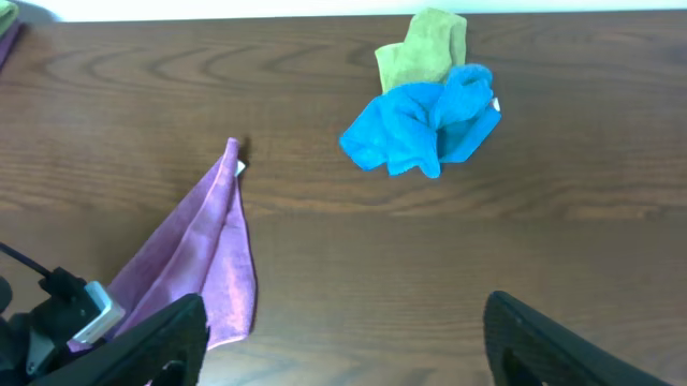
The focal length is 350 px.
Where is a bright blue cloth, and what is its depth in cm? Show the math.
Location: (423, 124)
Edges: (348, 155), (491, 106)
Apparent size = sqrt((491 - 348)^2 + (155 - 106)^2) = 151 px
True size: about 20.5 cm
Distance = focal length * true size / apparent size = 350 * 20.5 / 151 = 47.5 cm
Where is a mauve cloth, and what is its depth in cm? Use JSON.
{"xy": [191, 258], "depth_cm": 44.7}
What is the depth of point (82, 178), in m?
0.50
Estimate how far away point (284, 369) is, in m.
0.40
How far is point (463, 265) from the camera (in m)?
0.43
